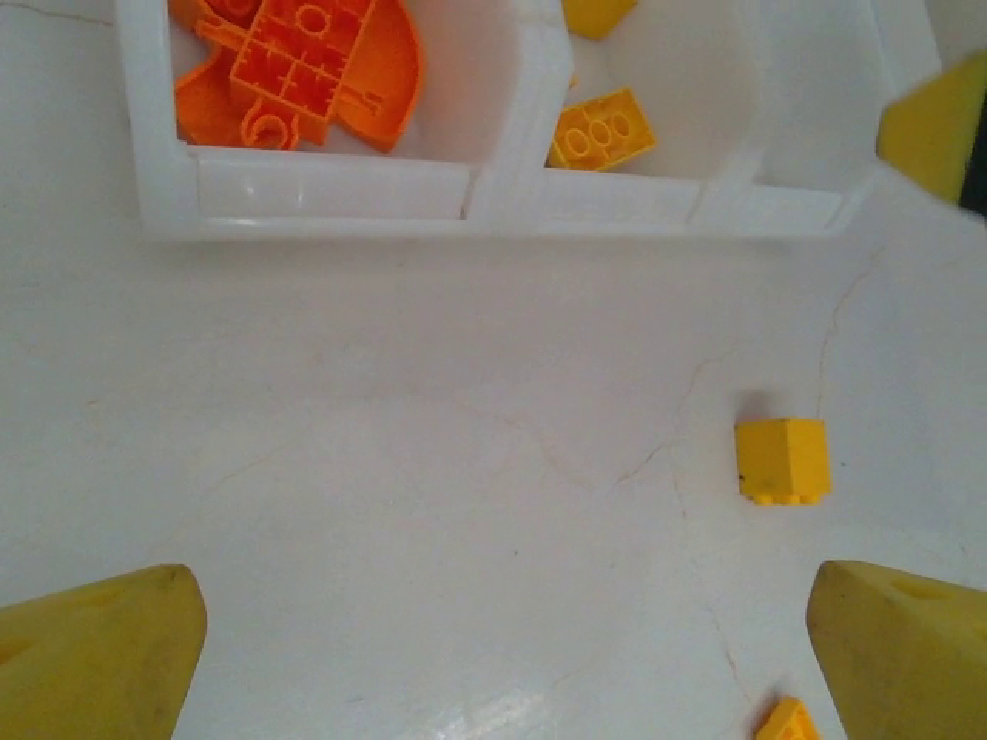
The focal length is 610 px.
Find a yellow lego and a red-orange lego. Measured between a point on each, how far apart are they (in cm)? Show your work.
Yellow lego: at (782, 458), depth: about 30.2 cm
Red-orange lego: at (293, 68), depth: about 19.1 cm
Gap in the image plane: about 25.1 cm
Depth gap = 30.2 - 19.1 = 11.1 cm
Straight-line distance = sqrt(gap in the image plane^2 + depth gap^2) = sqrt(25.1^2 + 11.1^2) = 27.4 cm
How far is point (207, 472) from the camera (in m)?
0.20
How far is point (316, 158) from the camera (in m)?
0.19
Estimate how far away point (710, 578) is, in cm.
29.8
